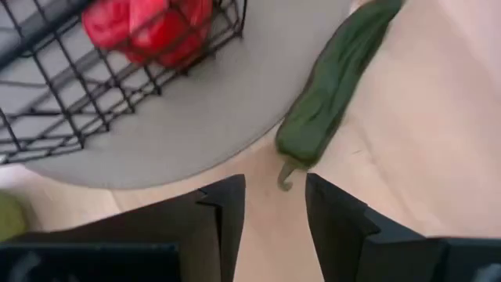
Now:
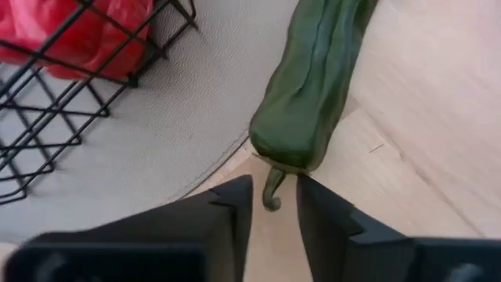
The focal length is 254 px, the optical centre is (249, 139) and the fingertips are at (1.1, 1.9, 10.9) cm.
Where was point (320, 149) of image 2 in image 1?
[320, 152]
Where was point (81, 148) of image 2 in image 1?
[133, 117]
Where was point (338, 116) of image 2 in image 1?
[336, 130]
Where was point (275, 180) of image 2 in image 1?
[287, 171]
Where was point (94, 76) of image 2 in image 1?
[155, 63]
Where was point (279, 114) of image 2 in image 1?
[297, 130]
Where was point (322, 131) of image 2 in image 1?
[324, 143]
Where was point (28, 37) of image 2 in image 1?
[137, 40]
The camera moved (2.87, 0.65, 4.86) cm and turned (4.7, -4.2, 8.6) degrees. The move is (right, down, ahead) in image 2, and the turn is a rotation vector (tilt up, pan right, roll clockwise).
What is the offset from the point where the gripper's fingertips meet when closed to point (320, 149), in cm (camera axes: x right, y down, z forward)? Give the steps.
In image 1: (320, 152)
Lens distortion: small
With the camera's turn undone = (320, 152) rotated by (-4.7, 4.2, -8.6) degrees = (344, 161)
Disparity in x = 344 - 320 = 24 px
Pixels from centre = 344 - 249 = 95 px
Depth = (focal length * move right - pixels from centre * move ahead) / disparity = (254 * 2.87 - 95 * 4.86) / 24 = (728.98 - 461.7) / 24 = 267.28 / 24 = 11.1 cm
Right of the camera = (x - centre x) * depth / focal length = (320 - 249) * 11.1 / 254 = 3.1 cm
Down from the camera = (y - centre y) * depth / focal length = (149 - 139) * 11.1 / 254 = 0.4 cm
From the fingertips = (right, down, depth) - fingertips = (3.1, 0.4, 11.1) - (1.1, 1.9, 10.9) = (2.0, -1.5, 0.2) cm
Would the fingertips close on that exact spot? maybe
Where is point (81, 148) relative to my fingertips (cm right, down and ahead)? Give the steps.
In image 1: (133, 117)
Lens distortion: small
With the camera's turn undone = (133, 117) rotated by (-4.7, 4.2, -8.6) degrees = (154, 154)
Disparity in x = 154 - 81 = 73 px
Pixels from centre = 154 - 249 = -95 px
Depth = (focal length * move right - pixels from centre * move ahead) / disparity = (254 * 2.87 - (-95) * 4.86) / 73 = (728.98 - (-461.7)) / 73 = 1190.68 / 73 = 16.3 cm
Right of the camera ~ -11.0 cm
Down from the camera ~ 0.6 cm
From the fingertips = (right, down, depth) - fingertips = (-11.0, 0.6, 16.3) - (1.1, 1.9, 10.9) = (-12.1, -1.3, 5.4) cm
Would the fingertips close on that exact spot? no
